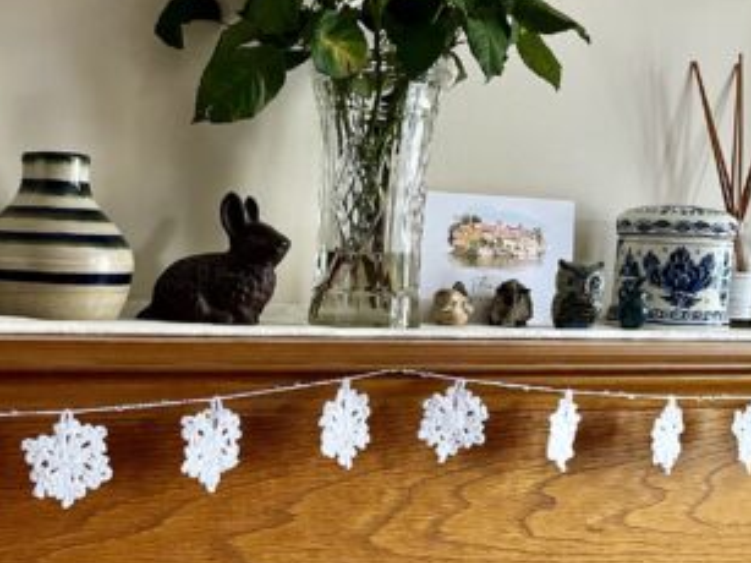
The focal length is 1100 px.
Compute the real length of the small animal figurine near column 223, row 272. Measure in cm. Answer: 11.0 cm
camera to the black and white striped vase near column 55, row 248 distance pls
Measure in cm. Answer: 75.3 cm
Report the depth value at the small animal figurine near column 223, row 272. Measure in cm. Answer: 79.1 cm
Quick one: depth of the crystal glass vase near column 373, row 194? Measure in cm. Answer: 85.5 cm
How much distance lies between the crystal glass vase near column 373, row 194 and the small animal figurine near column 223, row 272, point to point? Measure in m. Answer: 0.145 m
